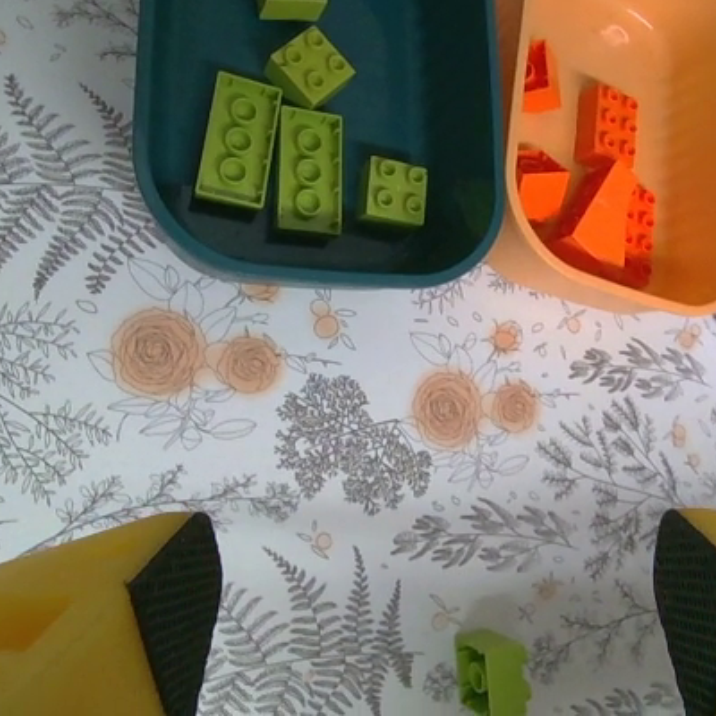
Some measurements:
What lateral offset do the fingertips have to make up to be aligned with the green brick?
Answer: right: 2.8 centimeters
fingertips to the green brick, forward component along the approach axis only?
Answer: 13.9 centimeters
As seen by the hand camera, should the hand move up or down to line up on the green brick?
Answer: down
